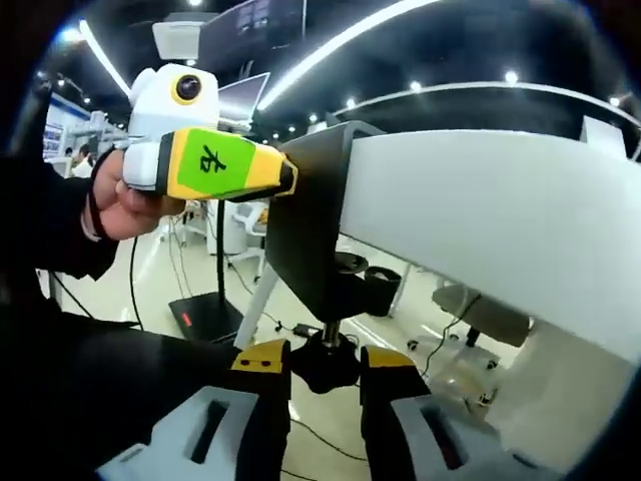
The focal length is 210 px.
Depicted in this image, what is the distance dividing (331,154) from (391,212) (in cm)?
2.3

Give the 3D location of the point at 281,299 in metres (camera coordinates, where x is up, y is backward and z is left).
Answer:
(-0.396, -1.393, 0.331)

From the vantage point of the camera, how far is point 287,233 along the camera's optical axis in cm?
7.6

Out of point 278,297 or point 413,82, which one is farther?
point 413,82

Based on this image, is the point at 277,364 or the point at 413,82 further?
the point at 413,82

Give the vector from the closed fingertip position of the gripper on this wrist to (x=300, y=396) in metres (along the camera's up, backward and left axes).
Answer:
(-0.543, -0.526, 0.124)

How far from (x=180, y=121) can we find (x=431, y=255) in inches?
6.34

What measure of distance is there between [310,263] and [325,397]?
85.4 cm

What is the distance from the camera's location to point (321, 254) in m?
0.058

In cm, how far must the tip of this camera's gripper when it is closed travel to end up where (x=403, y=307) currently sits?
160.9

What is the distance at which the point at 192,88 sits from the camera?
97 mm

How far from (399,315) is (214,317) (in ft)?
3.989

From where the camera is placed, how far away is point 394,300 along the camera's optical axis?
142.2 centimetres

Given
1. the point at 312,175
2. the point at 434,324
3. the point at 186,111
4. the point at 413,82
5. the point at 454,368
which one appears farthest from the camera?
the point at 413,82

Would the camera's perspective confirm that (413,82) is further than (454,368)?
Yes

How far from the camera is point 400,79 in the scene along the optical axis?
2.532m

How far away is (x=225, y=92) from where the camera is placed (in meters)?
0.622

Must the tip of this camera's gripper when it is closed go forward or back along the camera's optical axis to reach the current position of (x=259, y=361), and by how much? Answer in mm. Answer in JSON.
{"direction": "back", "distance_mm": 47}

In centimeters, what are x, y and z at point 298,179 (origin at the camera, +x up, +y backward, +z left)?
(2.0, -6.7, 1.0)

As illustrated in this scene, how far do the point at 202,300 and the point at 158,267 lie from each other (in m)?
0.844

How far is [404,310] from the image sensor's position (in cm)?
151.2

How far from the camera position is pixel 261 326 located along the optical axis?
105.0cm

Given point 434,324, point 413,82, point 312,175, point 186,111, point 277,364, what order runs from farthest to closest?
point 413,82
point 434,324
point 186,111
point 277,364
point 312,175

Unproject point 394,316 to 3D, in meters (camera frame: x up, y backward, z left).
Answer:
(-0.535, -1.404, -0.459)

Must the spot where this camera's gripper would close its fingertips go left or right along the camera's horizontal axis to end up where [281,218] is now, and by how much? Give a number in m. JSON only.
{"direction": "left", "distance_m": 0.030}

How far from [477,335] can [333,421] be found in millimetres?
818

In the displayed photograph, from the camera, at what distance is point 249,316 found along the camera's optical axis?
0.722 metres
